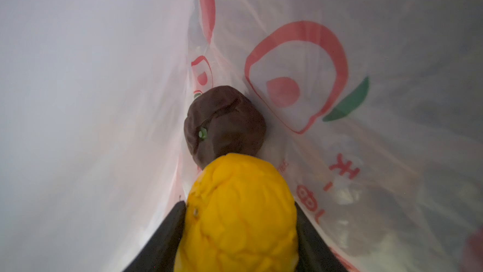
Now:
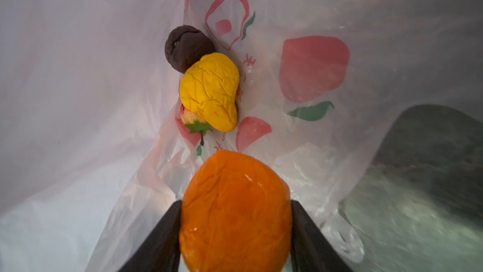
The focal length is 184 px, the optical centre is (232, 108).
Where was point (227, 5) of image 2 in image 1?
[292, 53]
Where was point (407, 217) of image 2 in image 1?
out of view
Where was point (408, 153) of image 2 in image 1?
out of view
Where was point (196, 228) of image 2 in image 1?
moved
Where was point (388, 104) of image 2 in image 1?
out of view
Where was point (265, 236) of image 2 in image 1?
moved
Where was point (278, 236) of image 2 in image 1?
moved
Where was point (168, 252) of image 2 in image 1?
on the gripper
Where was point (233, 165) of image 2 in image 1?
moved
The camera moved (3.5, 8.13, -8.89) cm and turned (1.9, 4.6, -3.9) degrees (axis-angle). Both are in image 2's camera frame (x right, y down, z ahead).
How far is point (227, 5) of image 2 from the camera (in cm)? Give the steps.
Same point in image 1: (292, 53)
Lens distortion: small, but non-square pixels can throw off triangulation
Depth ≈ 20.4 cm
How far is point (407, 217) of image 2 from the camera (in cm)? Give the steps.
Same point in image 1: out of view, so can't triangulate
Depth ≈ 10.6 cm
